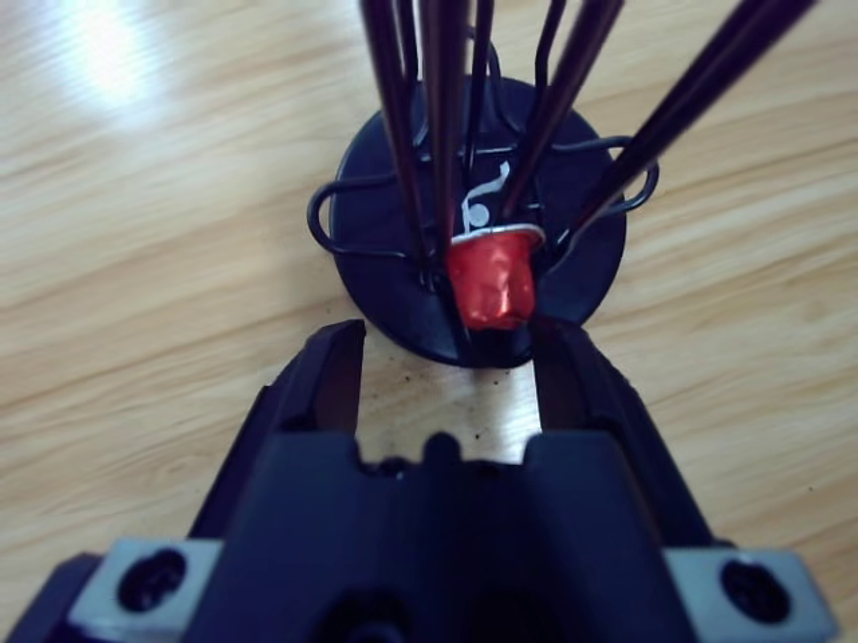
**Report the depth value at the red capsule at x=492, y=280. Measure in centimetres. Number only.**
11.2

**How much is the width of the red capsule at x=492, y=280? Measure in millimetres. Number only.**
25

